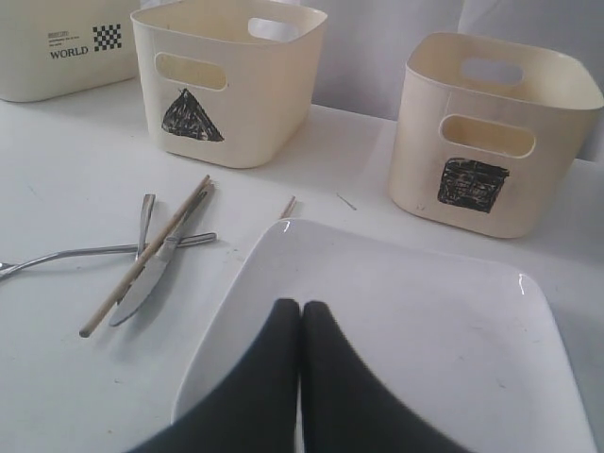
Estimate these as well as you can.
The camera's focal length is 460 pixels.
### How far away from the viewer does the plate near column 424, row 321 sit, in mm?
about 363 mm

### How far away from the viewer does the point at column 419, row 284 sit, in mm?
about 398 mm

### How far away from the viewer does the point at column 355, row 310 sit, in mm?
about 366 mm

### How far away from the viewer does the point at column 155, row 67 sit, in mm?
about 494 mm

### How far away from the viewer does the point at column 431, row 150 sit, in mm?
about 427 mm

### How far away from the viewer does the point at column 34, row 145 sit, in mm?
about 551 mm

